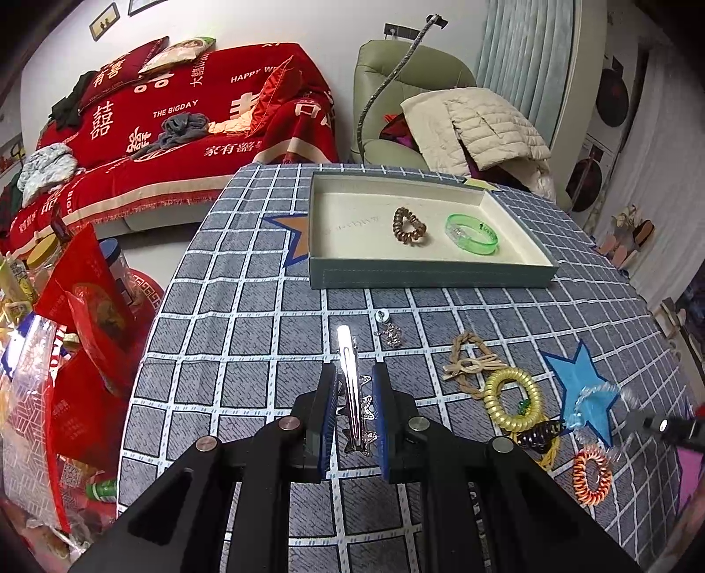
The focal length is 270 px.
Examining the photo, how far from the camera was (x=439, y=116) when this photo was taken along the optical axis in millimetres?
683

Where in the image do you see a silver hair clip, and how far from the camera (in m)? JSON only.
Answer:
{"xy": [347, 374], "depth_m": 0.127}

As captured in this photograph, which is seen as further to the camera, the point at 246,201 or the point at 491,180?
the point at 491,180

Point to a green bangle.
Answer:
(471, 232)

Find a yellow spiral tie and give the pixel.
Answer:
[513, 398]

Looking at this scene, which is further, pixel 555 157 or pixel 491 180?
pixel 555 157

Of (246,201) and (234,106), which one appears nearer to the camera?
(246,201)

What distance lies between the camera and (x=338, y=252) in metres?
0.276

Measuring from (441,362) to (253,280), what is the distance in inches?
7.11

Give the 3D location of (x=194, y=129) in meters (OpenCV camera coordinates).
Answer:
(-0.767, -0.822, 0.935)

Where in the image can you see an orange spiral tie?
(592, 473)

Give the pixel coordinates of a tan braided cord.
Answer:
(471, 364)

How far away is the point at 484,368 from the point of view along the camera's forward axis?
0.601 feet

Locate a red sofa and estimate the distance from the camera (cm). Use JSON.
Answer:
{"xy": [184, 114], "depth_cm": 90.7}

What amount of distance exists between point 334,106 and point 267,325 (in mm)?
1567

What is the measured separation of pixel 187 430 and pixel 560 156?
1761 mm

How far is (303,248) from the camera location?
282mm

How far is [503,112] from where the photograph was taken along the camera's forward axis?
62.8 cm

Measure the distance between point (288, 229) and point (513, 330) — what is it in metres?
0.265

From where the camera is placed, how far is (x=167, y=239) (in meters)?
1.106

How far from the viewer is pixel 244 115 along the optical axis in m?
1.071

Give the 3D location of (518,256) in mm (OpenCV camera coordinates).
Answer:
(223, -62, 322)

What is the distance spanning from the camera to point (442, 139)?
68.7 cm
